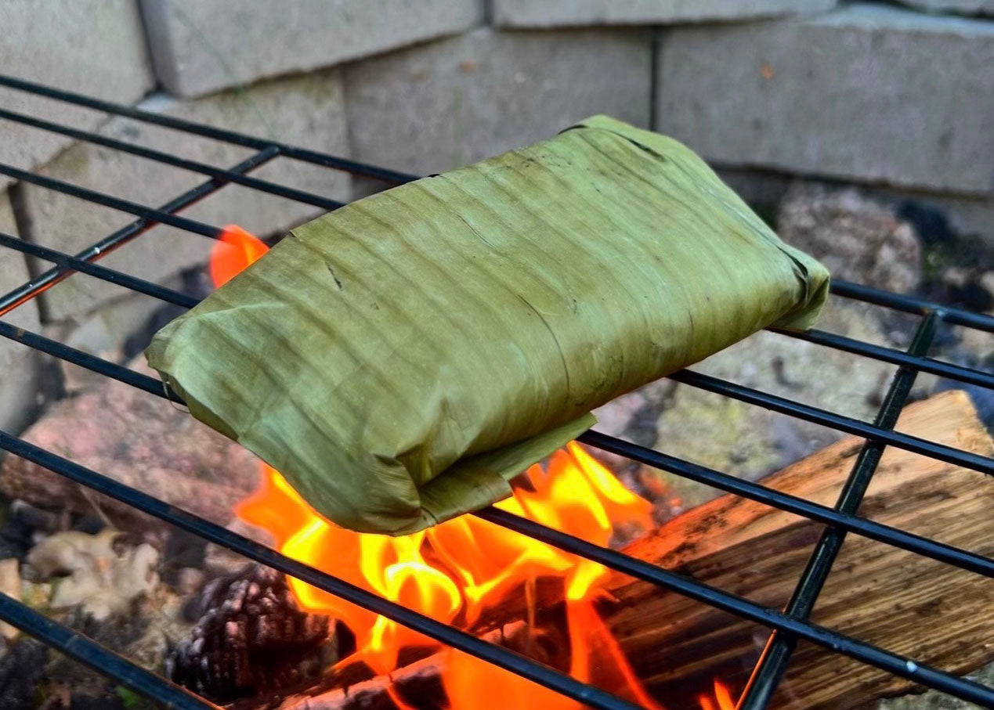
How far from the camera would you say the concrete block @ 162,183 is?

Approximately 741 millimeters

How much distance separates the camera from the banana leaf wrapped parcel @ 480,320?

Approximately 480 millimeters

